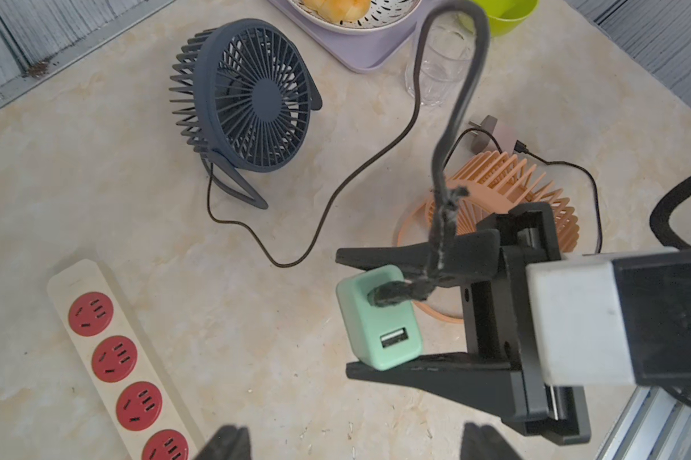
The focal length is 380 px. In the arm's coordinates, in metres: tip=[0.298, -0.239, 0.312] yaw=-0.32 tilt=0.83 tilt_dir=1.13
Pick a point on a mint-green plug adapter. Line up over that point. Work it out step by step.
Mint-green plug adapter: at (383, 330)
Where the gripper would land: (304, 386)
Gap right in the picture ≈ 0.027 m
Gap up in the picture ≈ 0.030 m
Picture right, in the arm's axes = (cos(yaw), sin(yaw)) = (cos(-0.32), sin(-0.32)) = (0.949, -0.315)
Picture up, in the arm's axes = (-sin(yaw), cos(yaw)) = (0.315, 0.949)
Move = gap right × picture right + gap up × picture up = 0.027 × (0.949, -0.315) + 0.030 × (0.315, 0.949) = (0.035, 0.020) m
Goal = tip + move = (0.298, -0.239) + (0.035, 0.020) = (0.333, -0.219) m
Distance to move = √(0.035² + 0.020²) = 0.040 m
Lined up already (within 0.02 m)? 0.040 ≥ 0.02, so no
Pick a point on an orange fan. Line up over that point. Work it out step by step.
Orange fan: at (497, 174)
Where the gripper would land: (304, 386)
Gap right in the picture ≈ 0.153 m
Gap up in the picture ≈ 0.160 m
Picture right, in the arm's axes = (cos(yaw), sin(yaw)) = (cos(-0.32), sin(-0.32)) = (0.949, -0.315)
Picture up, in the arm's axes = (-sin(yaw), cos(yaw)) = (0.315, 0.949)
Move = gap right × picture right + gap up × picture up = 0.153 × (0.949, -0.315) + 0.160 × (0.315, 0.949) = (0.196, 0.104) m
Goal = tip + move = (0.298, -0.239) + (0.196, 0.104) = (0.494, -0.135) m
Distance to move = √(0.196² + 0.104²) = 0.222 m
Lined up already (within 0.02 m)? 0.222 ≥ 0.02, so no
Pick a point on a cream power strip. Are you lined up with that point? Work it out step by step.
Cream power strip: at (156, 427)
Where the gripper would land: (304, 386)
Gap right in the picture ≈ -0.126 m
Gap up in the picture ≈ -0.029 m
Picture right, in the arm's axes = (cos(yaw), sin(yaw)) = (cos(-0.32), sin(-0.32)) = (0.949, -0.315)
Picture up, in the arm's axes = (-sin(yaw), cos(yaw)) = (0.315, 0.949)
Move = gap right × picture right + gap up × picture up = -0.126 × (0.949, -0.315) + (-0.029) × (0.315, 0.949) = (-0.129, 0.012) m
Goal = tip + move = (0.298, -0.239) + (-0.129, 0.012) = (0.169, -0.227) m
Distance to move = √((-0.129)² + 0.012²) = 0.130 m
Lined up (within 0.02 m)? 0.130 ≥ 0.02, so no
